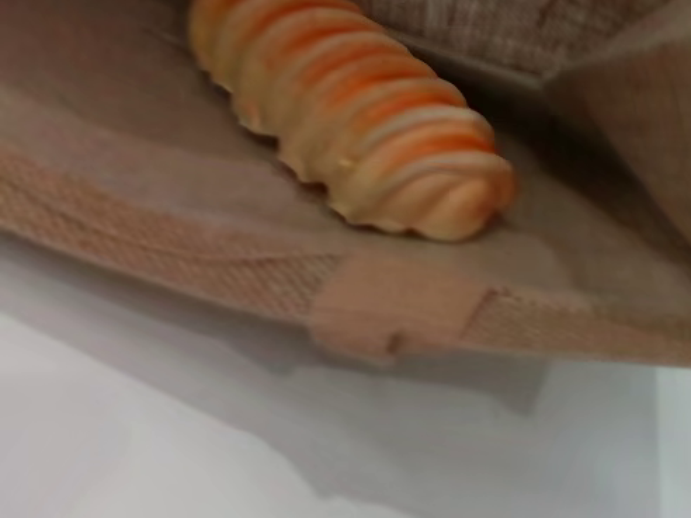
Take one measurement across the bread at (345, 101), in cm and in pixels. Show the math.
Actual size ≈ 5.2 cm
Endpoints: (287, 167), (399, 43)
Apparent size = √((399 − 287)² + (167 − 43)²) = 167 px
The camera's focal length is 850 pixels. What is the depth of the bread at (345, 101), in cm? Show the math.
Distance from the camera = focal length × actual size ÷ apparent size = 850 × 5.2 ÷ 167 = 26.5 cm
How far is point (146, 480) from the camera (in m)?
0.184
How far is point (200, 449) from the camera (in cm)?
19.4
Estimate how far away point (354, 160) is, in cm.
23.7
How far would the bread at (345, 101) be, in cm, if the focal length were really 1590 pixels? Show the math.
Distance from the camera = focal length × actual size ÷ apparent size = 1590 × 5.2 ÷ 167 = 49.5 cm
